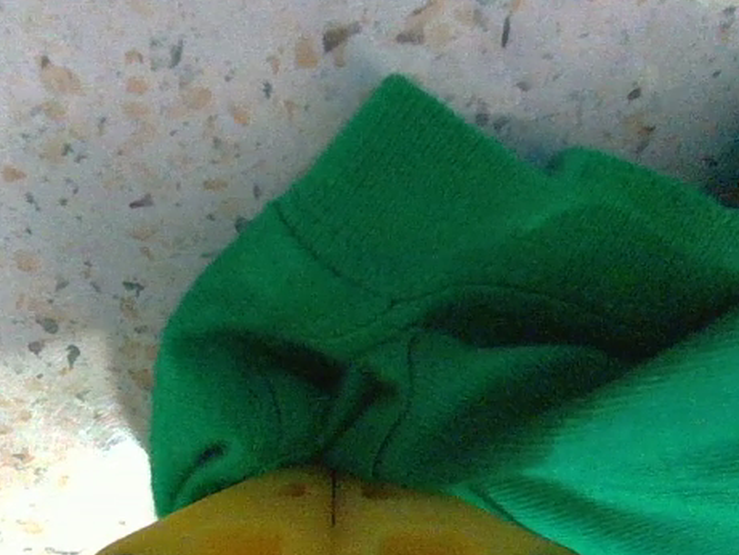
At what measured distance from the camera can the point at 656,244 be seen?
0.257 ft

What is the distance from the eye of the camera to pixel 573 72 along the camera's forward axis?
0.081 metres

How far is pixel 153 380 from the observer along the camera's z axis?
8.4cm

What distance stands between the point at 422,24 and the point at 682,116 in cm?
4.0

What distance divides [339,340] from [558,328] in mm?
30

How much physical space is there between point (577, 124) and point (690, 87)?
0.017 m

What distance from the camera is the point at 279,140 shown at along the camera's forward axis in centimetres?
7.4

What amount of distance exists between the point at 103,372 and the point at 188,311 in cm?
1.6

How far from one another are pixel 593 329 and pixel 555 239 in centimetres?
1.7

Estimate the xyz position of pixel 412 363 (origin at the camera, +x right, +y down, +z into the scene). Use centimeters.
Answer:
(0.5, 1.1, 8.0)

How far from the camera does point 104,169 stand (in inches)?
2.76

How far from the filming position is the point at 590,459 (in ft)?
0.272

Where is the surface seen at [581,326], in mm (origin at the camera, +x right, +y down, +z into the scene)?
(28, 7, 87)

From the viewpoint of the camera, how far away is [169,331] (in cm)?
7.8

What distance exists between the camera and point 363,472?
8.1 centimetres

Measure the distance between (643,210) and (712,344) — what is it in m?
0.018

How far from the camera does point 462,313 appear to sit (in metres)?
0.082

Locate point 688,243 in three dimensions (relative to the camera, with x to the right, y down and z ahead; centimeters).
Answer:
(3.8, -0.4, 7.8)
